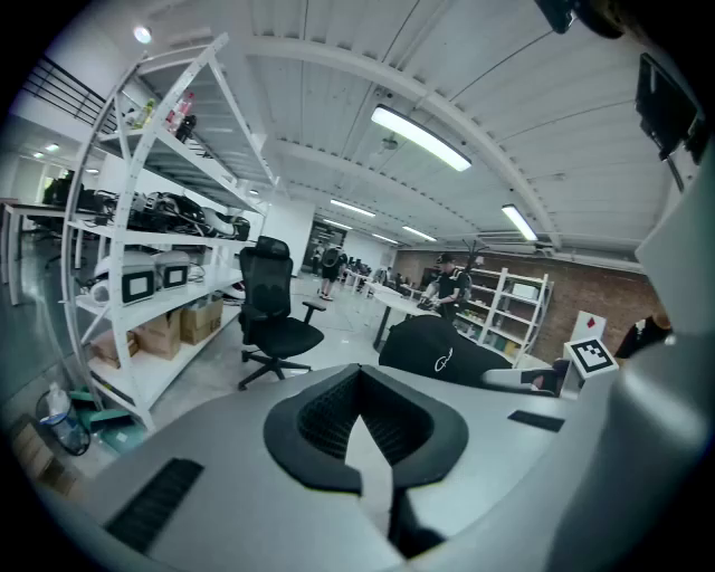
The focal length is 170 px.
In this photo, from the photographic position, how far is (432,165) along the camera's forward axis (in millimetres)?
2126

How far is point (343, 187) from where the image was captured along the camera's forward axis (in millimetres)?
3678

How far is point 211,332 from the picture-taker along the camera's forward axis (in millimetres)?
1316

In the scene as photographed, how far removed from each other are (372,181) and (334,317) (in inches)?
104.28

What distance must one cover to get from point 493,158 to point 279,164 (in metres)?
3.880

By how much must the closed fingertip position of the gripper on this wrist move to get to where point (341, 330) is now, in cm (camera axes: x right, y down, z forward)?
(-25.1, 67.1, 237.7)

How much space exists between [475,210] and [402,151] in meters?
1.973

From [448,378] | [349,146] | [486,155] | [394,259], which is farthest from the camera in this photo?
[394,259]

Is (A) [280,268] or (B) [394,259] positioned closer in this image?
(A) [280,268]

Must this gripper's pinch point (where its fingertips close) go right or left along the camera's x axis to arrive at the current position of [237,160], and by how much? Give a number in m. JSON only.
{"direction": "left", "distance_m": 1.203}

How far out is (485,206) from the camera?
2.557 metres

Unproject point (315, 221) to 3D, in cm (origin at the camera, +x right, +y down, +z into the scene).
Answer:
(-134.9, -196.6, 519.3)

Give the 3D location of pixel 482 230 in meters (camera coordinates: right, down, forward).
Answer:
(3.152, -1.310, 3.601)

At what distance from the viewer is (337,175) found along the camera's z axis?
10.490 feet

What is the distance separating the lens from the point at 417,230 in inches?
192.86

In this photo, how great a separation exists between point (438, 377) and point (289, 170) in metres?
4.440

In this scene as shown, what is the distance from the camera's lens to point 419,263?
518.2 cm

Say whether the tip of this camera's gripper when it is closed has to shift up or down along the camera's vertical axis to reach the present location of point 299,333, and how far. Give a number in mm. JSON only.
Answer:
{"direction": "down", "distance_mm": 326}

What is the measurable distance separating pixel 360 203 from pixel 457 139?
3.265 meters

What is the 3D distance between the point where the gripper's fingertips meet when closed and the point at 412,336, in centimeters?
18.8

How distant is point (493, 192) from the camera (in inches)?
82.81

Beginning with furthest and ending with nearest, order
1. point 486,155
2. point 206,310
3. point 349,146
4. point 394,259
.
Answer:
1. point 394,259
2. point 349,146
3. point 486,155
4. point 206,310

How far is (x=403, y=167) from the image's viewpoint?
2.399 m

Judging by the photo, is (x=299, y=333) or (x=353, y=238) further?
(x=353, y=238)

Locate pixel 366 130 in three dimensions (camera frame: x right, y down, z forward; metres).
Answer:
(0.127, -2.010, 1.772)

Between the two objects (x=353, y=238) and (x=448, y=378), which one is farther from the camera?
(x=353, y=238)

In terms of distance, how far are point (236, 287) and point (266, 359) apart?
1.400 meters
